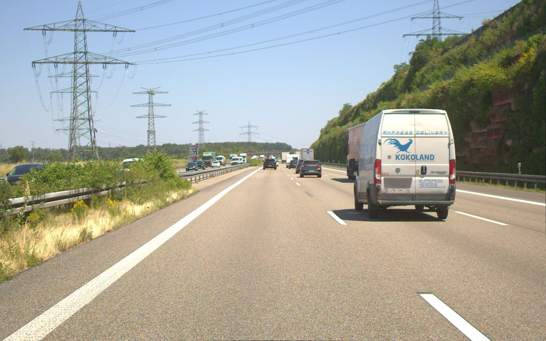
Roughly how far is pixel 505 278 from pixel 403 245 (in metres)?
4.68

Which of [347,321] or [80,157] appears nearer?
[347,321]

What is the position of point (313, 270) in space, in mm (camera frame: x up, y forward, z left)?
(-1395, 13243, -575)

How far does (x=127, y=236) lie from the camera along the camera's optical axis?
1859 centimetres

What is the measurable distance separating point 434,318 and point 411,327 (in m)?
0.55

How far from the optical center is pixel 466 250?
640 inches

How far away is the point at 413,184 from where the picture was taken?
2248cm

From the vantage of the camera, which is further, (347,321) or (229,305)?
(229,305)

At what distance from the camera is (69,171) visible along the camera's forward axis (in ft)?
77.2

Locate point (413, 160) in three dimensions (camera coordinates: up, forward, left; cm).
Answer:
(16, 2245, -327)

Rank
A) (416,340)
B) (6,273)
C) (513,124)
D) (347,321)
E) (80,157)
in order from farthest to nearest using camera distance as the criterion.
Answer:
1. (513,124)
2. (80,157)
3. (6,273)
4. (347,321)
5. (416,340)

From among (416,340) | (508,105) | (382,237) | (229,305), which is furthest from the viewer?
(508,105)

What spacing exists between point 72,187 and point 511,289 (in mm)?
13858

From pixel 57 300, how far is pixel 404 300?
3.68 m

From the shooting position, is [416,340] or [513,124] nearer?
[416,340]

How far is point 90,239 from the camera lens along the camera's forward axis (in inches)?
695

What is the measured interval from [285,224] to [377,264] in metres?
8.36

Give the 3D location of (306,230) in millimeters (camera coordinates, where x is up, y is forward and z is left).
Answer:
(-1308, 20139, -731)

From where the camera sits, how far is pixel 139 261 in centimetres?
1404

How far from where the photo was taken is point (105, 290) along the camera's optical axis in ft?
36.1

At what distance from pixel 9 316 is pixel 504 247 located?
390 inches

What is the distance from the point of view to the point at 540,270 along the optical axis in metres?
13.4

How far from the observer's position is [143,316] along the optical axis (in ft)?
30.0
